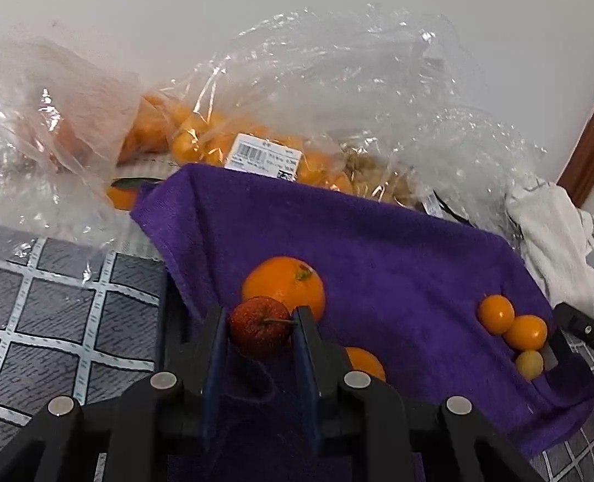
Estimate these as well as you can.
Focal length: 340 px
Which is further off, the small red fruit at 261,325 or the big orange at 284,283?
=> the big orange
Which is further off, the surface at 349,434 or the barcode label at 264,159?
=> the barcode label at 264,159
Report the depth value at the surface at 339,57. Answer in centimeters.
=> 30.8 cm
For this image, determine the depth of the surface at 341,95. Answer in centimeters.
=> 32.5 cm
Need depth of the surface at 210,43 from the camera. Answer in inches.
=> 11.4 in
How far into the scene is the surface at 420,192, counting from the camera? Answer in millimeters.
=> 323 mm
